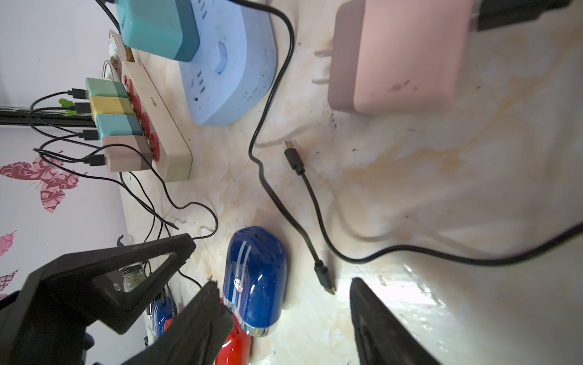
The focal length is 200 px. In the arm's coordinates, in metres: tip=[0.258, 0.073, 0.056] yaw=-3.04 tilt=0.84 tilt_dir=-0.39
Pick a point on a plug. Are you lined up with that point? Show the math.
Plug: at (325, 277)
Spot straight below the gripper: (336, 257)
Offset right in the image ≈ -0.006 m
Offset up in the image ≈ -0.014 m
Image right, in the arm's axes = (cos(yaw), sin(yaw)) = (cos(-3.04), sin(-3.04)) = (-0.995, -0.101)
Image up, in the arm's axes = (-sin(yaw), cos(yaw)) = (0.101, -0.995)
Move = offset right · image right + offset up · image up = -0.006 · (-0.995, -0.101) + (-0.014) · (0.101, -0.995) = (0.005, 0.015) m
Goal = tip + move = (0.258, 0.073) + (0.005, 0.015) = (0.263, 0.088) m
Distance to move = √(0.005² + 0.015²) = 0.016 m
Lined up (within 0.02 m)? 0.016 < 0.02, so yes
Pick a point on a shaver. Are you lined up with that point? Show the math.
Shaver: at (255, 277)
Spot straight below the gripper: (336, 257)
Offset right in the image ≈ -0.050 m
Offset up in the image ≈ -0.023 m
Image right, in the arm's axes = (cos(yaw), sin(yaw)) = (cos(-3.04), sin(-3.04)) = (-0.995, -0.101)
Image up, in the arm's axes = (-sin(yaw), cos(yaw)) = (0.101, -0.995)
Move = offset right · image right + offset up · image up = -0.050 · (-0.995, -0.101) + (-0.023) · (0.101, -0.995) = (0.047, 0.028) m
Goal = tip + move = (0.258, 0.073) + (0.047, 0.028) = (0.305, 0.101) m
Distance to move = √(0.047² + 0.028²) = 0.055 m
Lined up (within 0.02 m)? 0.055 ≥ 0.02, so no
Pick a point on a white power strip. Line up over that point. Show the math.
White power strip: at (158, 126)
Spot straight below the gripper: (336, 257)
Offset right in the image ≈ -0.256 m
Offset up in the image ≈ 0.091 m
Image right, in the arm's axes = (cos(yaw), sin(yaw)) = (cos(-3.04), sin(-3.04)) = (-0.995, -0.101)
Image up, in the arm's axes = (-sin(yaw), cos(yaw)) = (0.101, -0.995)
Move = offset right · image right + offset up · image up = -0.256 · (-0.995, -0.101) + 0.091 · (0.101, -0.995) = (0.264, -0.065) m
Goal = tip + move = (0.258, 0.073) + (0.264, -0.065) = (0.522, 0.008) m
Distance to move = √(0.264² + (-0.065)²) = 0.272 m
Lined up before moving (within 0.02 m)? 0.272 ≥ 0.02, so no
